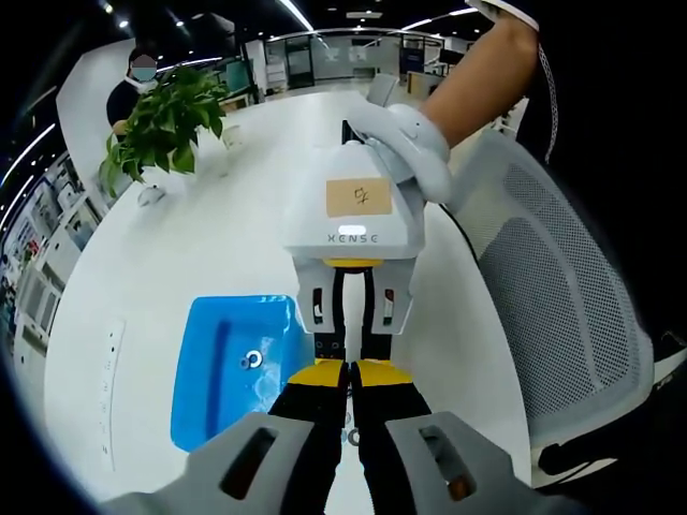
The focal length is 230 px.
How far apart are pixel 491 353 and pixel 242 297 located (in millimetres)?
278

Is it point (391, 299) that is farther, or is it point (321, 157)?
point (391, 299)

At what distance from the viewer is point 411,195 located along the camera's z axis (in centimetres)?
10.3

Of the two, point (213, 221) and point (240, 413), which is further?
point (213, 221)

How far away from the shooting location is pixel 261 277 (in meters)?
0.29

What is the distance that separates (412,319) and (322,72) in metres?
6.61

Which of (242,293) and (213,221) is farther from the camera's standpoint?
(213,221)

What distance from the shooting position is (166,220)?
1.326 ft

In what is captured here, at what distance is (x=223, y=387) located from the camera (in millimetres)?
191

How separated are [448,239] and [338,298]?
0.23 m

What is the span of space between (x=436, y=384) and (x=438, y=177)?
7.90 inches

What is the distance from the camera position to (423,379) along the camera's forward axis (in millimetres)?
198

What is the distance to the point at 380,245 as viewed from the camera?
87mm

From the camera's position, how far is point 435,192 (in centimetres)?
9.1

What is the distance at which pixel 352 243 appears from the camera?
86 millimetres

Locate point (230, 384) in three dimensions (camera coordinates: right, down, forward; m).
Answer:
(-0.128, 0.137, 0.194)

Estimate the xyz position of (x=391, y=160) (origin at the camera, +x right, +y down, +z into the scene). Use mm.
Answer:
(18, -42, 90)

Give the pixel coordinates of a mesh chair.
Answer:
(559, 299)
